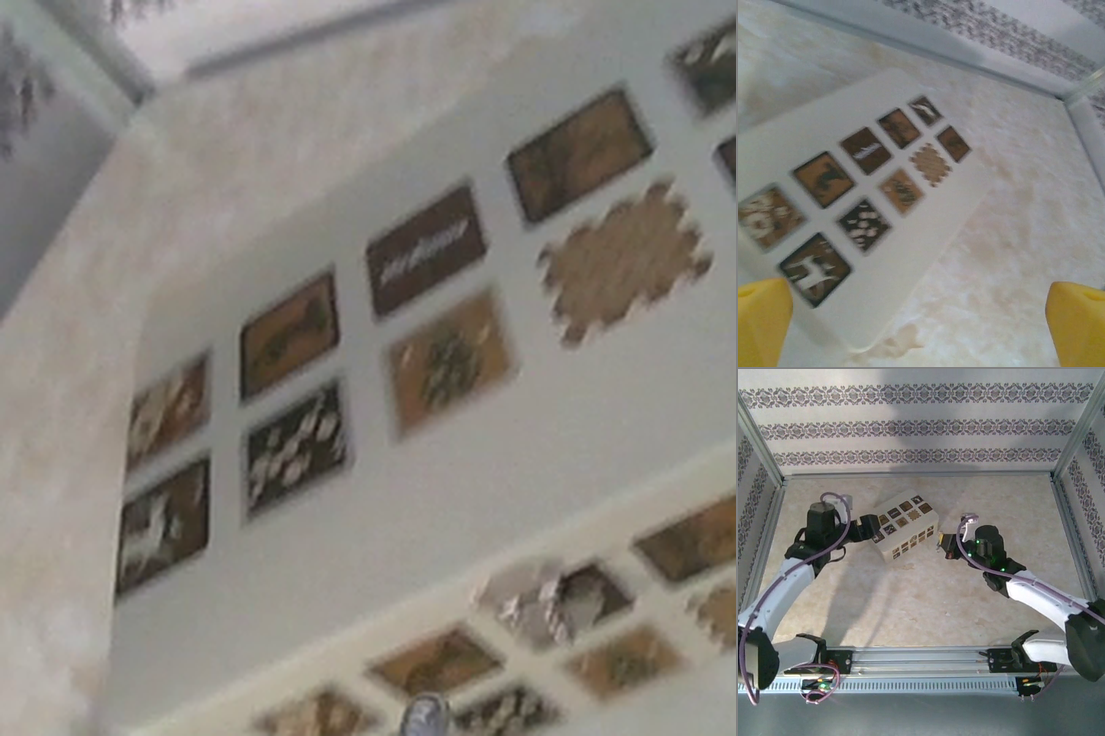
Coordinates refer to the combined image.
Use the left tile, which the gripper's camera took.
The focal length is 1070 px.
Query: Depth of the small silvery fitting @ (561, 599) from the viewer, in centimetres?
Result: 24.6
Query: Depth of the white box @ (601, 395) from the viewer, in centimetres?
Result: 24.1
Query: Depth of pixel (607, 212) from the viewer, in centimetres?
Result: 27.8
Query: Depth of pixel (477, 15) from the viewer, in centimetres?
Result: 57.3
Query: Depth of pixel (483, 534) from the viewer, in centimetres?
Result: 23.8
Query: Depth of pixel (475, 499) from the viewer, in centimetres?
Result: 24.7
